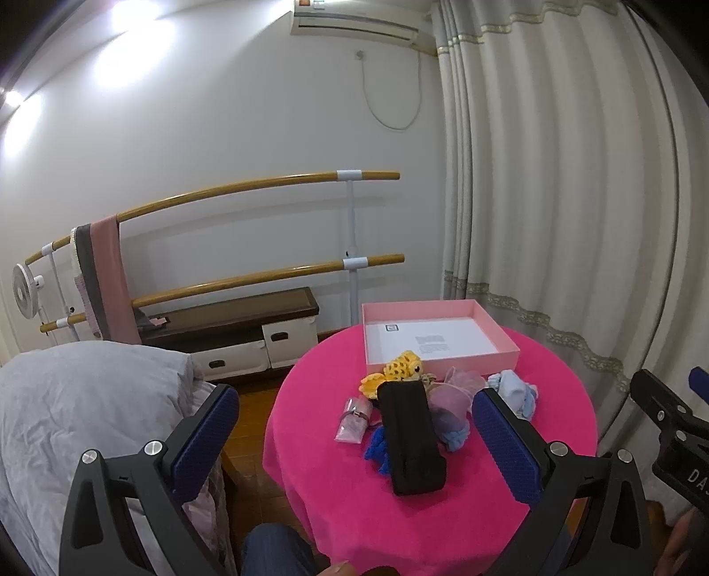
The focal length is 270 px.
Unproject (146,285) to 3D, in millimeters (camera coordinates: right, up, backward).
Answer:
(-1380, 134, -1476)

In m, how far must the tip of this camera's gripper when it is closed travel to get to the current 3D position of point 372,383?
0.41

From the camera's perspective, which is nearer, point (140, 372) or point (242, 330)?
point (140, 372)

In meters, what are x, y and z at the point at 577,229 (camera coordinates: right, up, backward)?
(0.969, 0.333, -0.911)

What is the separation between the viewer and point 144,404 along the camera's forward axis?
1.624 feet

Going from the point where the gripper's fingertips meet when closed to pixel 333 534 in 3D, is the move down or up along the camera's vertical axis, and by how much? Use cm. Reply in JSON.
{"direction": "down", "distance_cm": 27.7}

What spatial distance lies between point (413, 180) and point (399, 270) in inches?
26.88

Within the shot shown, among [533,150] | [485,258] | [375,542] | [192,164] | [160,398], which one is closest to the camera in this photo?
[375,542]

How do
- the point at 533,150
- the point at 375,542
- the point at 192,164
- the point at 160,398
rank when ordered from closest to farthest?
the point at 375,542
the point at 160,398
the point at 533,150
the point at 192,164

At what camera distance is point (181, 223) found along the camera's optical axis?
142.0cm

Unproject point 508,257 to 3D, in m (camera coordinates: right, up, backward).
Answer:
(0.876, 0.275, -1.431)

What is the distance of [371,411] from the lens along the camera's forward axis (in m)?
0.49

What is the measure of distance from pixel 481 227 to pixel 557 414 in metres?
1.38

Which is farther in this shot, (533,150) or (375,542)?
(533,150)

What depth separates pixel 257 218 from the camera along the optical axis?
5.177ft

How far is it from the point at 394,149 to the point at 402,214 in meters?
0.47

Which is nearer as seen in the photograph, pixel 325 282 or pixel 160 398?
pixel 160 398

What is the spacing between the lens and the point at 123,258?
53.11 inches

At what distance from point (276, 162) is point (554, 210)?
1.55 m

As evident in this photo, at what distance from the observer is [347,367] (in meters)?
0.64

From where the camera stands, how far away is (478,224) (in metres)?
1.56

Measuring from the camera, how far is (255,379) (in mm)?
1700

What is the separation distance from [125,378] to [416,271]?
1992 millimetres

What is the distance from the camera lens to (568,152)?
0.82 metres

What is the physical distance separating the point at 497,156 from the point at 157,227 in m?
2.04

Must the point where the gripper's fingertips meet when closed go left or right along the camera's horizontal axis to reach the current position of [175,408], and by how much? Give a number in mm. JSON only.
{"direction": "left", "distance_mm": 442}

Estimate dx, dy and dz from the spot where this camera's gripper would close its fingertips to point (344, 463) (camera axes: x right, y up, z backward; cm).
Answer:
(-1.7, -22.2, -27.4)
